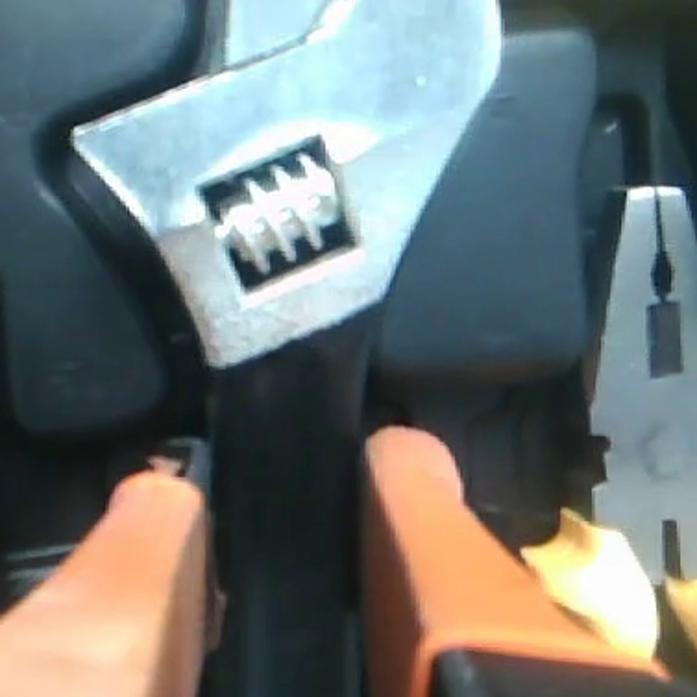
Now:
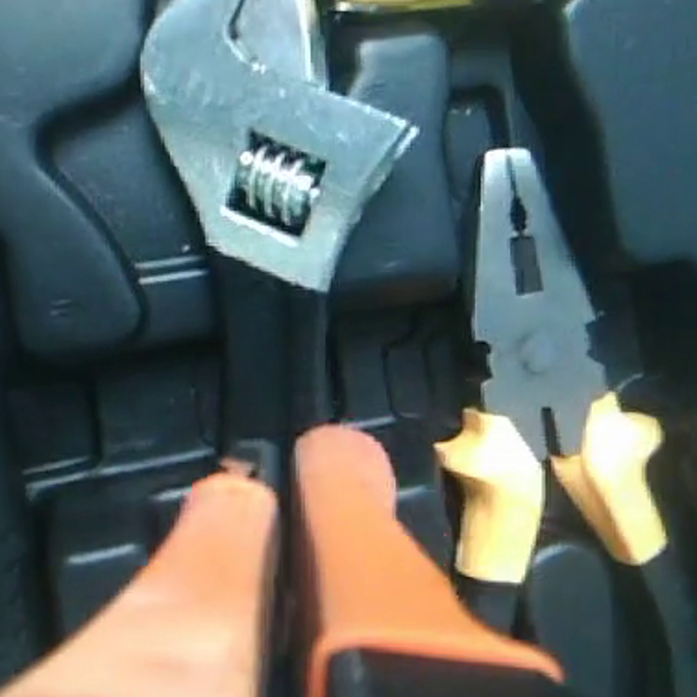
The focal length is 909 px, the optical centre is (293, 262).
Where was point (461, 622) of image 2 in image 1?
on the gripper
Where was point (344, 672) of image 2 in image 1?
on the gripper
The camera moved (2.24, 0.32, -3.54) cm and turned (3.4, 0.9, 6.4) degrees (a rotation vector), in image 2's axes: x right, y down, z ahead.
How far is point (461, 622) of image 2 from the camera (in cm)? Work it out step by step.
Same point in image 1: it moves with the camera, so can't triangulate
Estimated depth ≈ 7.5 cm
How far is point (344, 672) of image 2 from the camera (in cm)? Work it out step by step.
Same point in image 1: it moves with the camera, so can't triangulate
Estimated depth ≈ 6.7 cm
